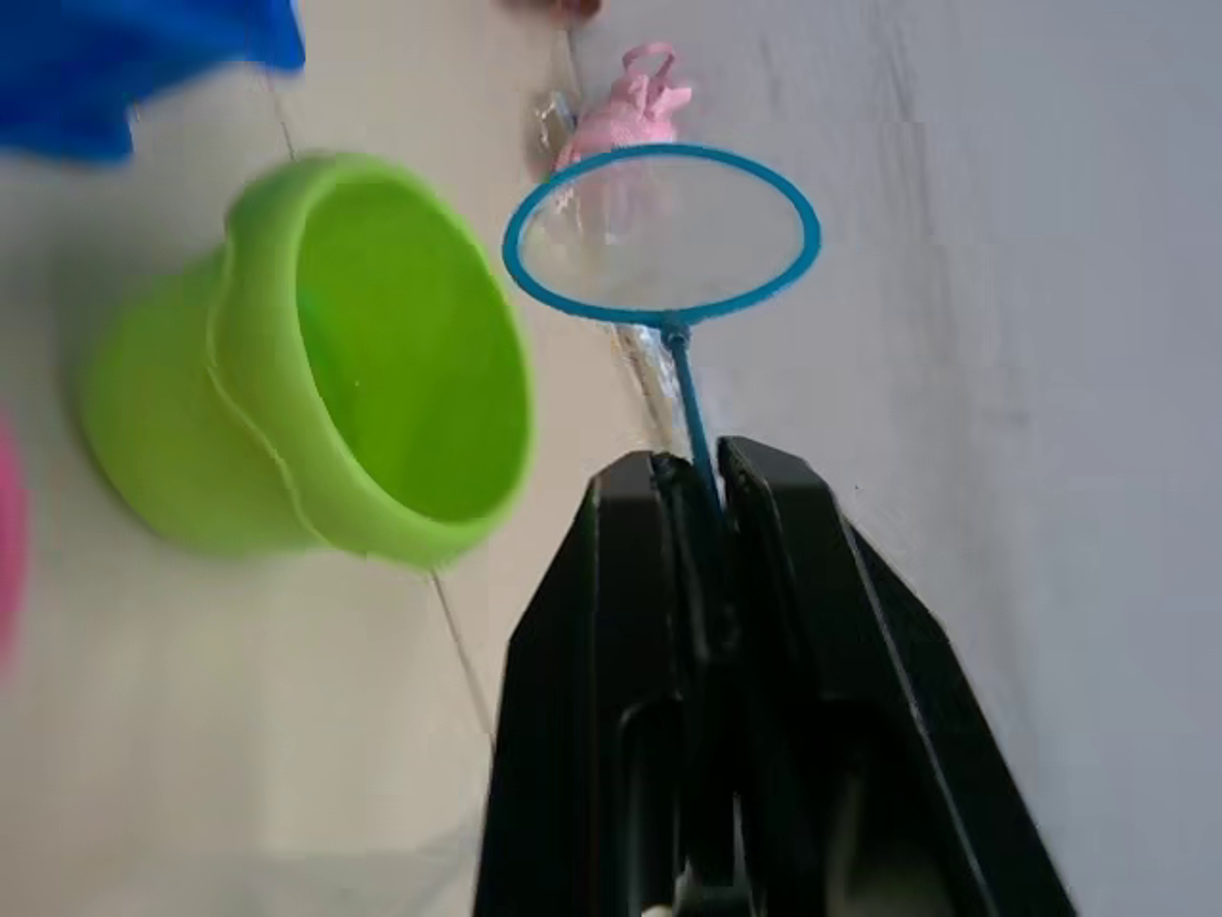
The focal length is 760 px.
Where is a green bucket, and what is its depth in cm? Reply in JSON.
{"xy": [277, 428], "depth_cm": 17.3}
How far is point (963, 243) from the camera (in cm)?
62.8
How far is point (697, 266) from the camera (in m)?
0.18
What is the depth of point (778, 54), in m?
0.63
